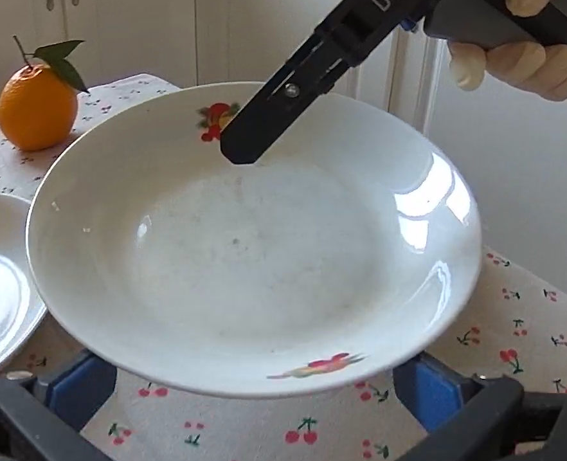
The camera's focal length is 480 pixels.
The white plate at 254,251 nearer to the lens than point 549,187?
yes

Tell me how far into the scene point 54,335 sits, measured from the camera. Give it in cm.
24.2 centimetres

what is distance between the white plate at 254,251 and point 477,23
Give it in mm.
147 millimetres

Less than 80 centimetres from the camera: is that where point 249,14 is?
no

